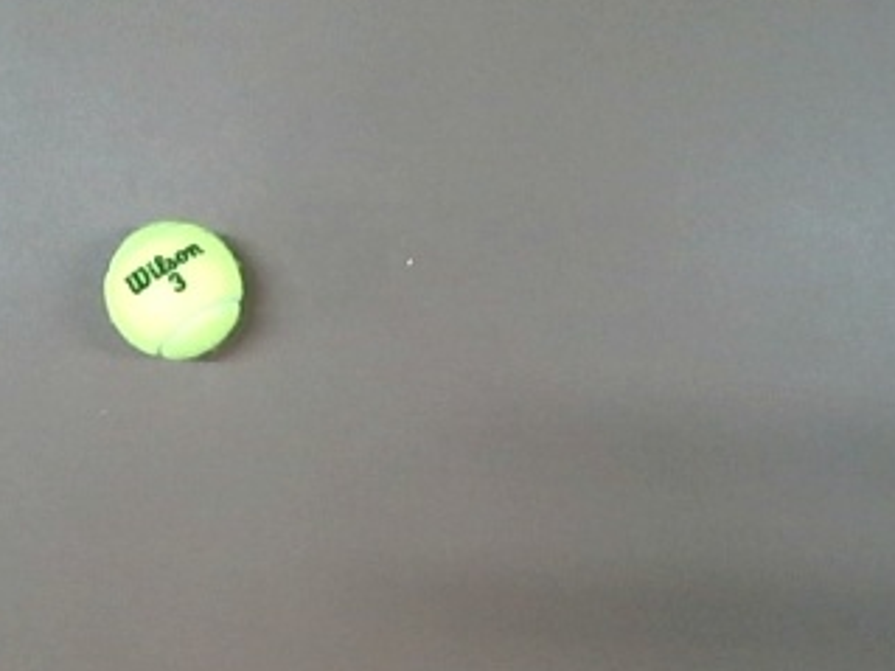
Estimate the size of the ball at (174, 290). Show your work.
Actual size ≈ 6.8 cm
Opposite edges: (105, 290), (242, 290)
Apparent size = 242 − 105 = 137 px
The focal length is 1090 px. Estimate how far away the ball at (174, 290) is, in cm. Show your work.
Distance from the camera = focal length × actual size ÷ apparent size = 1090 × 6.8 ÷ 137 = 54.1 cm
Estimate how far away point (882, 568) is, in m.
0.599
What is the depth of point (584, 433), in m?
0.591
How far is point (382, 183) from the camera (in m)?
0.572
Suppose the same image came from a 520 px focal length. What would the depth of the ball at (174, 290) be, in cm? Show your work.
Distance from the camera = focal length × actual size ÷ apparent size = 520 × 6.8 ÷ 137 = 25.8 cm
